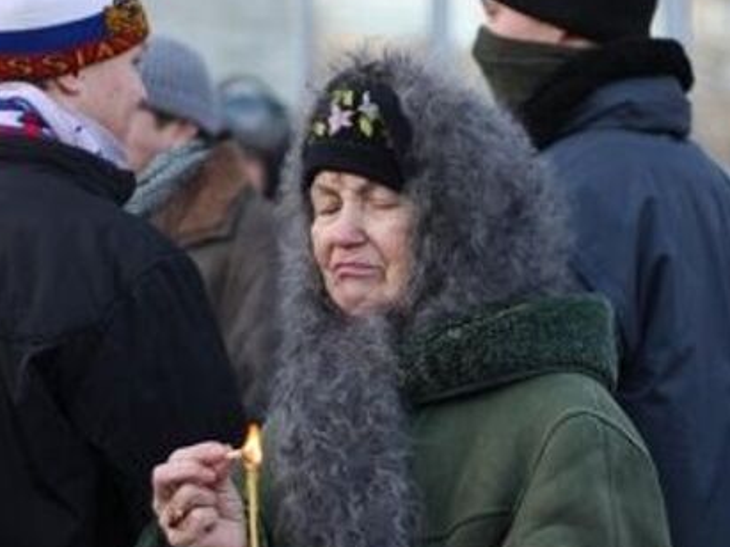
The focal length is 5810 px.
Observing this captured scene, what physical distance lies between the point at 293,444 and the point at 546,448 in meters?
0.39

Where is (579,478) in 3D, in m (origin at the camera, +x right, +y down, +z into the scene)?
(0.27, 0.26, 7.25)

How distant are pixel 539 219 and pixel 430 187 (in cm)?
22

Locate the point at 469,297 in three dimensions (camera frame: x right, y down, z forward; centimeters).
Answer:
(14, 3, 756)

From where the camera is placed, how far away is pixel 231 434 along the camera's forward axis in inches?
346

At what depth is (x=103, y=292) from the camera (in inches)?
336

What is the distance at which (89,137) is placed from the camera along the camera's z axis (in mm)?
9107

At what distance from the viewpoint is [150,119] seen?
13.4 m

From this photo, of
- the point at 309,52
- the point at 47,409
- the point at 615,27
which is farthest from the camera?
the point at 309,52

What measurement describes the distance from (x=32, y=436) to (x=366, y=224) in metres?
0.95

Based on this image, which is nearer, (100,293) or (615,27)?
(100,293)

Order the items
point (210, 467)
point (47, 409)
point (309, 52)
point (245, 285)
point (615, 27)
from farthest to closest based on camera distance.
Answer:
point (309, 52), point (245, 285), point (615, 27), point (47, 409), point (210, 467)

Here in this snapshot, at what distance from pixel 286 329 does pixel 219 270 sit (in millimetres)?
5446

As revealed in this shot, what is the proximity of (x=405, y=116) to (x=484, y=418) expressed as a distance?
0.45m

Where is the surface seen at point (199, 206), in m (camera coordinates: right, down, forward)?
(-0.38, -0.15, 13.32)

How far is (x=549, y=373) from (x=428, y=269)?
0.24 meters

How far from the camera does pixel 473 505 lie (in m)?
7.38

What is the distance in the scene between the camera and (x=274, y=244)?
13.3 metres

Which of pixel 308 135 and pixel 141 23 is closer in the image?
pixel 308 135

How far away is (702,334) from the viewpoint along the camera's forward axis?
10.1 meters

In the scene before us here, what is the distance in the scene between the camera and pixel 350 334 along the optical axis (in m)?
7.62

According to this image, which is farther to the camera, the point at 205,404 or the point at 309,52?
the point at 309,52

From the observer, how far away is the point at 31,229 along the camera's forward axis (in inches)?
341
